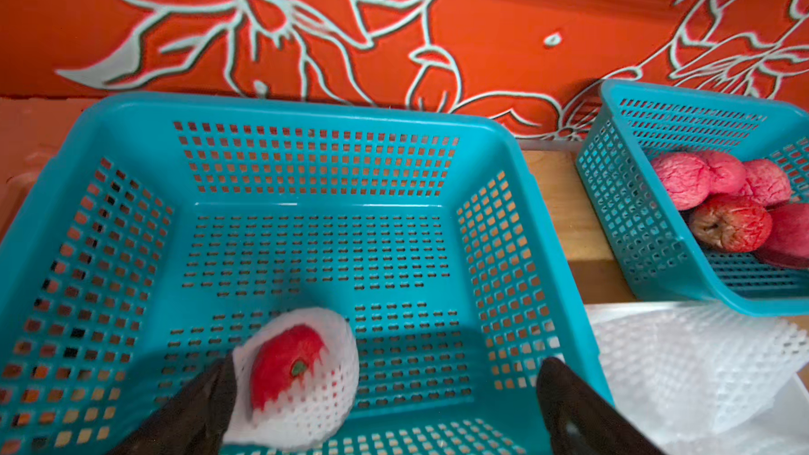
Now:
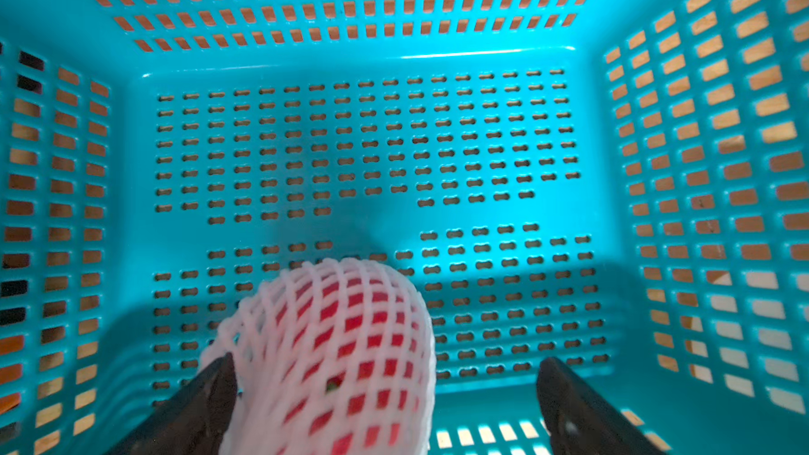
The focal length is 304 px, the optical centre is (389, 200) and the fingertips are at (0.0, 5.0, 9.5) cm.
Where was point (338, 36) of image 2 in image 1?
[315, 191]
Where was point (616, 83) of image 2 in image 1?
[462, 225]
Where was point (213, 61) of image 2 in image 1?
[239, 199]
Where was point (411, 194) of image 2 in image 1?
[350, 282]
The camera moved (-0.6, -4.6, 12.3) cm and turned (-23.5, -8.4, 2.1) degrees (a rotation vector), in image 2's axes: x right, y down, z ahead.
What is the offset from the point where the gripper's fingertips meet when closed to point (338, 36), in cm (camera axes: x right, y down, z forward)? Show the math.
Match in image 1: (315, 191)
Lens distortion: small, but non-square pixels can throw off triangulation
Estimated depth ≈ 17.6 cm
Right of the camera ≈ -3.0 cm
Down from the camera ≈ -8.9 cm
Offset = (right, down, depth) - fingertips = (-3.0, -8.9, 17.6) - (0.0, 5.0, 9.5) = (-3.0, -13.9, 8.1) cm
Is that point where the fingertips would close? no
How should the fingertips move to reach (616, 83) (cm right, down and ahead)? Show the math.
Match in image 1: (462, 225)
Lens distortion: small
Corrected for the turn = (462, 225) rotated by (23.5, 8.4, -2.1) degrees = (516, 90)
Disparity in x = 516 - 616 = -100 px
Pixels from centre = 516 - 389 = 127 px
Depth = (focal length · move right - pixels from centre · move ahead) / disparity = (304 · (-0.6) - 127 · 12.3) / (-100) = (-182.4 - 1562.1) / (-100) = -1744.5 / (-100) = 17.4 cm
Right of the camera ≈ 13.0 cm
Down from the camera ≈ -6.3 cm
Offset = (right, down, depth) - fingertips = (13.0, -6.3, 17.4) - (0.0, 5.0, 9.5) = (13.0, -11.3, 7.9) cm
Is that point where the fingertips would close? no
